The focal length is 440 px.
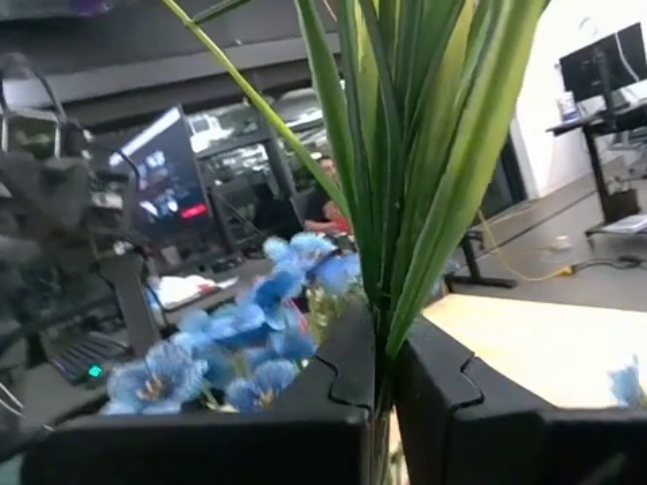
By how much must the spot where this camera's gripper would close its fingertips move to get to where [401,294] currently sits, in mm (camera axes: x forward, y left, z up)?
(-24, 1, 9)

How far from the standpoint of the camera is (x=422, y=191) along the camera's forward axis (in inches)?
3.22

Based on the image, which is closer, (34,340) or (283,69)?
(34,340)

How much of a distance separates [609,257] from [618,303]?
0.681 metres

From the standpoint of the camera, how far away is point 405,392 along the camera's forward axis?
8.2 cm

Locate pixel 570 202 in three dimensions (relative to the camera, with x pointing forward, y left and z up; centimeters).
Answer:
(439.9, -257.8, 41.4)

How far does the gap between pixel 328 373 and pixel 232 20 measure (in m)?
4.195

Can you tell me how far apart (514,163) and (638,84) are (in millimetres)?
2406

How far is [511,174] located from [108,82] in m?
4.212

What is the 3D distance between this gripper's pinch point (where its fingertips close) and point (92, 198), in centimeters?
36.2

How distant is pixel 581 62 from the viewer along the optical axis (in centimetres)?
280.6

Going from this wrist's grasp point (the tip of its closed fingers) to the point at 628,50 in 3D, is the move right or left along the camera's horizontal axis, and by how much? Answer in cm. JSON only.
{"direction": "right", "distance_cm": 187.2}

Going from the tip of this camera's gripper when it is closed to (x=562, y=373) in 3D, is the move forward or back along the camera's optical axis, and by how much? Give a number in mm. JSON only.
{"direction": "forward", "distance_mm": 226}

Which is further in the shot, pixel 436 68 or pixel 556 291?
pixel 556 291

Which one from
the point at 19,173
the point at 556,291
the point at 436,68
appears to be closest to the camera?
the point at 436,68

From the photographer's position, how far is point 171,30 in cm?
346.4

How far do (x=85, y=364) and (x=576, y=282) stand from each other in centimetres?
274.7

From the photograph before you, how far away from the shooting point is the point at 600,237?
322.3 cm

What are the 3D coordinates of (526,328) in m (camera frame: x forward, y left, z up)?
(0.429, -0.205, -0.086)

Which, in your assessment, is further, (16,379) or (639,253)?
(16,379)

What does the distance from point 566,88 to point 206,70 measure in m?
2.768

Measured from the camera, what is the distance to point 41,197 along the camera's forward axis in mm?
368

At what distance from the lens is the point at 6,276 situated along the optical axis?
10.406ft

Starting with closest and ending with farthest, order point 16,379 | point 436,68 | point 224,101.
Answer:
point 436,68
point 16,379
point 224,101

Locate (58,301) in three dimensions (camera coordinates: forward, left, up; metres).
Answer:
(3.315, 1.956, -0.434)

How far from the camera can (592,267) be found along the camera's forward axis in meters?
2.850

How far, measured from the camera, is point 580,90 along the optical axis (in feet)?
9.570
